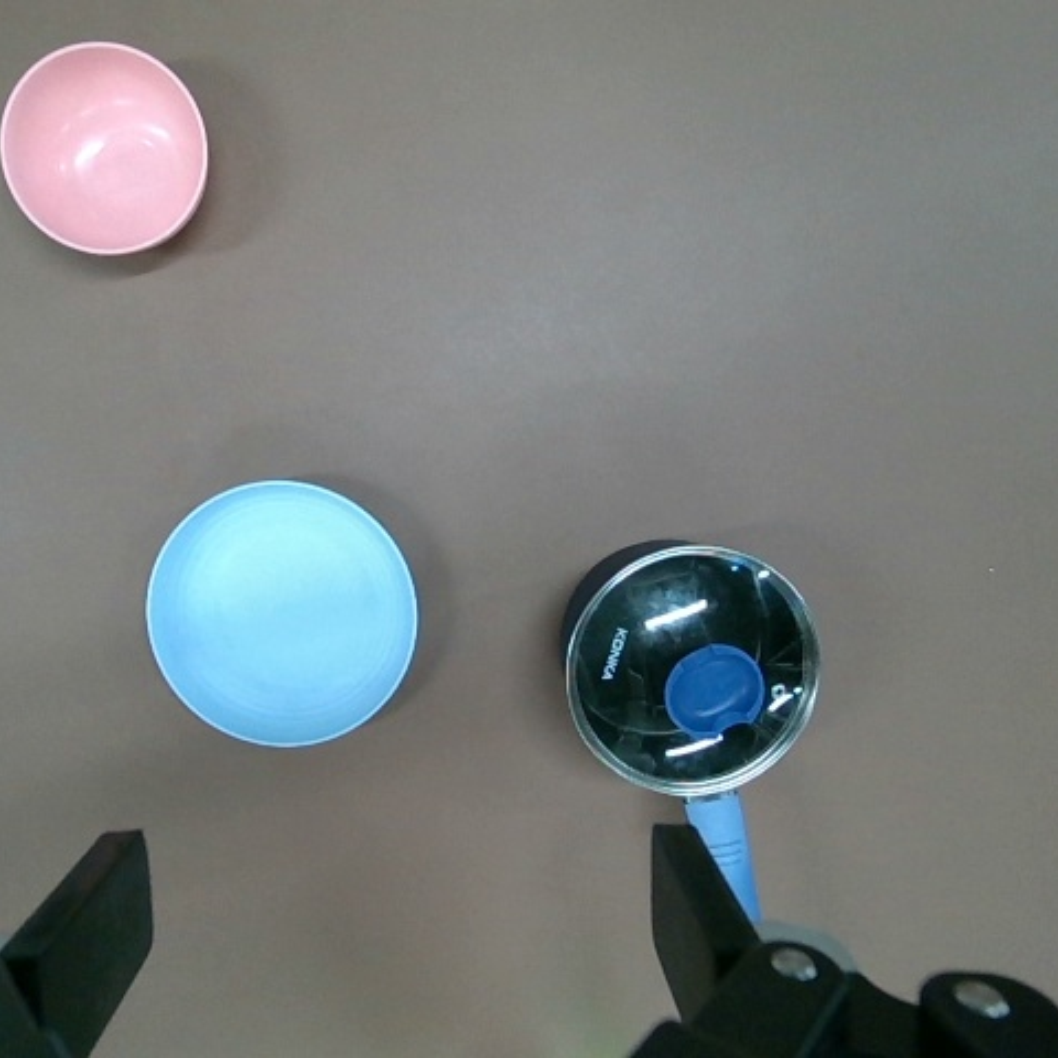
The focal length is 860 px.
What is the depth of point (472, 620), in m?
0.645
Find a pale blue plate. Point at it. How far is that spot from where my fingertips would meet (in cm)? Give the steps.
Where the fingertips would meet: at (401, 843), depth ~ 16.4 cm
Pale blue plate: at (283, 616), depth ~ 62.1 cm
Forward = object depth - fingertip depth = 62.1 - 16.4 = 45.7 cm
Right of the fingertips ~ -11.6 cm
Down from the fingertips ~ 0.1 cm
Total distance = sqrt(forward**2 + right**2 + down**2) = sqrt(45.7**2 + (-11.6)**2 + 0.1**2) = 47.1 cm
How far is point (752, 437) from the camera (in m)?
0.629
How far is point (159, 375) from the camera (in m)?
0.625
